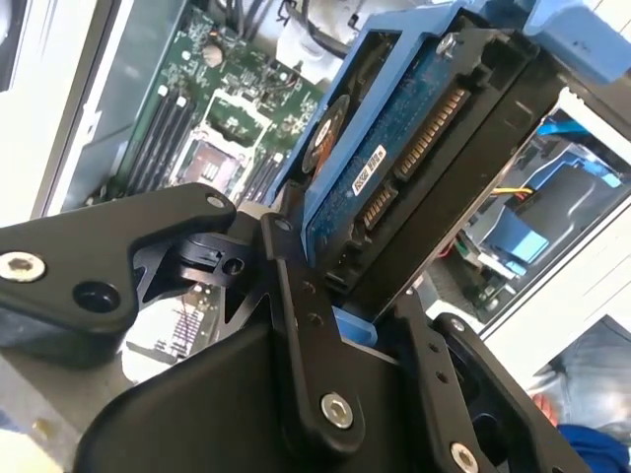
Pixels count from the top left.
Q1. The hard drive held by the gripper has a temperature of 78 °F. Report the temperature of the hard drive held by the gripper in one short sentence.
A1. The hard drive's temperature is 78 °F.

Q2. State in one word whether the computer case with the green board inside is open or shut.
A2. Open

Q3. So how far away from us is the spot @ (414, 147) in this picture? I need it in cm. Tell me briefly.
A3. 9.6 cm from the camera.

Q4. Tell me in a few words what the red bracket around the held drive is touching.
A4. The bracket is blue, not red; the gripper holds it

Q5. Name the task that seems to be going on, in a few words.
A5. Removing or installing a computer hard drive

